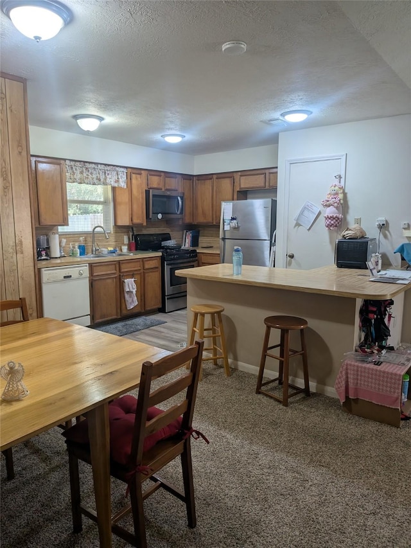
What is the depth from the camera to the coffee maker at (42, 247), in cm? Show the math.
Opposite edges: (42, 234), (43, 260)
Real size parallel to the image plane ≈ 32.7 cm
Size in pixels = √((43 - 42)² + (260 - 234)²) = 26 px
Focal length ≈ 370 px
Distance from the camera = focal length × real size / size in pixels = 370 × 32.7 / 26 = 465.3 cm
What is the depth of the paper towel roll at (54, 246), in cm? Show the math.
Opposite edges: (53, 231), (55, 258)
Real size parallel to the image plane ≈ 34.4 cm
Size in pixels = √((55 - 53)² + (258 - 231)²) = 27 px
Distance from the camera = focal length × real size / size in pixels = 370 × 34.4 / 27 = 471.4 cm
